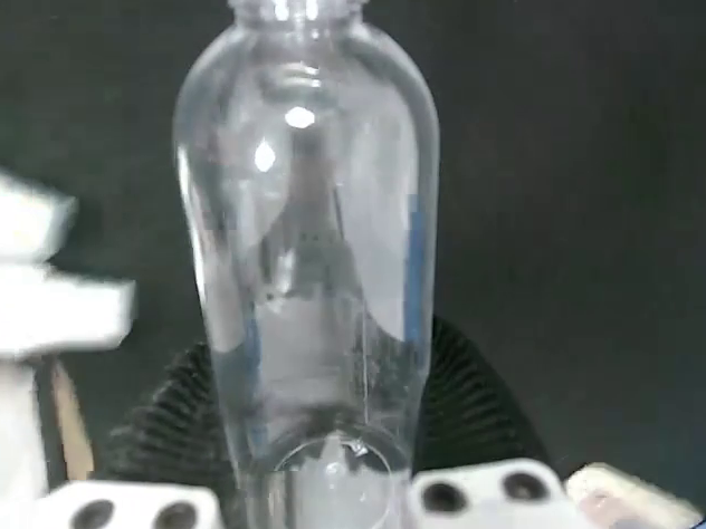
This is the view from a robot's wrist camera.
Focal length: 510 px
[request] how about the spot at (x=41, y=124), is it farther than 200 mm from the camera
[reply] no
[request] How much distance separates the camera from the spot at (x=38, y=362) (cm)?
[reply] 17.0 cm
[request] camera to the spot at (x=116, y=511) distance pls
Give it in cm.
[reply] 7.5 cm
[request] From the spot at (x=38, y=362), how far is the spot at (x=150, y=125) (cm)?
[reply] 9.0 cm
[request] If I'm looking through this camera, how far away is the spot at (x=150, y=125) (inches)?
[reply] 5.7 in
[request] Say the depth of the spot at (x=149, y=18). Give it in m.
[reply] 0.133 m
